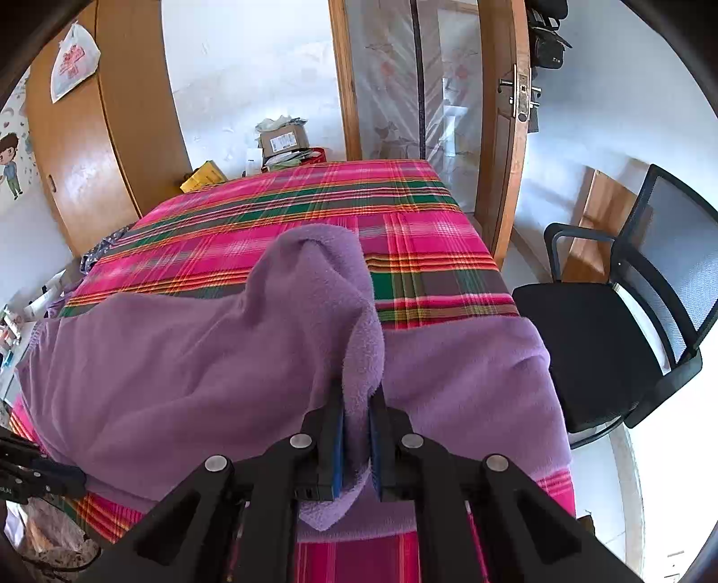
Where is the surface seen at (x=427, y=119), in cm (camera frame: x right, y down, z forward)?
(44.1, -122.0, 135.8)

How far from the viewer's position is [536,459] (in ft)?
0.409

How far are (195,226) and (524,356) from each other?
20.58 inches

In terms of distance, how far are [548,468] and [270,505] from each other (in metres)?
0.160

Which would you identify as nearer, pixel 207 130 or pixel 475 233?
pixel 475 233

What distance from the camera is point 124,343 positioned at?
0.213 metres

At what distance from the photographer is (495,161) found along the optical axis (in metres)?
1.132

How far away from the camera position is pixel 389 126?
1409 millimetres

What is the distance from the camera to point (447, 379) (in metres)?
0.166

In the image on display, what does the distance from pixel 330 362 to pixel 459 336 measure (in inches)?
4.22

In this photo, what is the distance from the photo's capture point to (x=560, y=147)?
2.705 feet

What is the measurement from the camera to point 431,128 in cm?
140.4

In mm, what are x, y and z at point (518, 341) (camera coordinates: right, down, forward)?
(119, 20, 177)

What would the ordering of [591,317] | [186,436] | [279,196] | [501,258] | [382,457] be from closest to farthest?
[382,457]
[186,436]
[279,196]
[591,317]
[501,258]

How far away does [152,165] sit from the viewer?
3.136ft

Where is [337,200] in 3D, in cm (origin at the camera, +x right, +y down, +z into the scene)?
(-3.0, -18.2, 41.0)

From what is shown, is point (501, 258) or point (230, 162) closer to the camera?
point (501, 258)

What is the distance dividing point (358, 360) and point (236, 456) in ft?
0.318

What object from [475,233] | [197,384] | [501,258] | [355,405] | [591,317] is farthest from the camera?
[501,258]

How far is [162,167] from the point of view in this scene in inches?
40.80

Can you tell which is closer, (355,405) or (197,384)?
(355,405)

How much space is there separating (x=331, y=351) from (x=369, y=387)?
0.024m

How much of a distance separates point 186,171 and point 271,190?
4.267 ft
